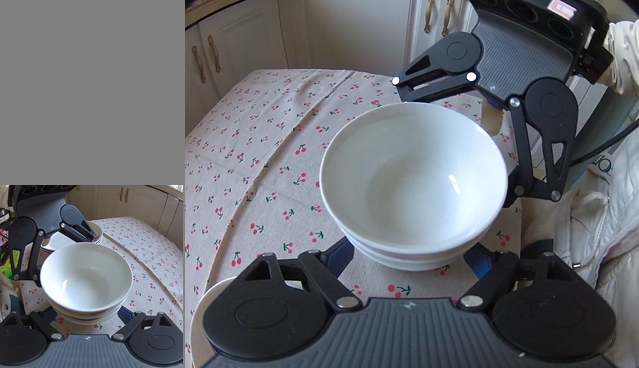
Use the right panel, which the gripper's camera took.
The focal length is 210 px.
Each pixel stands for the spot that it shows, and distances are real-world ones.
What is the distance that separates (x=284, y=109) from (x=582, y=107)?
36.00 inches

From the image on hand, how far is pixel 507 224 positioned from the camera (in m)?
0.200

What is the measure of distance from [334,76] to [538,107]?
1.152 feet

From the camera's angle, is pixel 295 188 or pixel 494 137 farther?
pixel 494 137

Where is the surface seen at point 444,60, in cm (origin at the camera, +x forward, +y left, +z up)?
(14.8, -2.8, 10.6)

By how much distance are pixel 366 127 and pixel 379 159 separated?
0.082 feet

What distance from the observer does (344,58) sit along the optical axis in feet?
2.221

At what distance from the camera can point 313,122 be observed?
25.8 centimetres

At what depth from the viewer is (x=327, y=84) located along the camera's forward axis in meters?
0.315

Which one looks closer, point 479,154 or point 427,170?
point 479,154

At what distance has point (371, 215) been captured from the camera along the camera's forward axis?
14.0cm

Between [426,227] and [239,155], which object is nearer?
[426,227]

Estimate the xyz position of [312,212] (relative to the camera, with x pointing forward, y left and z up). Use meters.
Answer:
(0.190, 0.095, -0.022)

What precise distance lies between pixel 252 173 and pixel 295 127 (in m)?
0.086

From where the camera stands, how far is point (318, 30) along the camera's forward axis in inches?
22.71

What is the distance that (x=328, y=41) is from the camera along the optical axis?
616 millimetres

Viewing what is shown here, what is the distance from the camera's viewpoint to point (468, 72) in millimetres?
142

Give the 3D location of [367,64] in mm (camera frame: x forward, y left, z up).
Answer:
(687, 161, 479)

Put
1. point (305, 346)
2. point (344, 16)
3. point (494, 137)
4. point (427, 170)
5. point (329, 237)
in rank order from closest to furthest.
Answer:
point (305, 346)
point (427, 170)
point (329, 237)
point (494, 137)
point (344, 16)

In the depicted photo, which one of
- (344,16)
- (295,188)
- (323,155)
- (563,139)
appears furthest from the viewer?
(344,16)

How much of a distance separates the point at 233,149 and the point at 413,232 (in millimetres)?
288

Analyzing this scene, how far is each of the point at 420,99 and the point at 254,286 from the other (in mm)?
170

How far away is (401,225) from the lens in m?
0.140
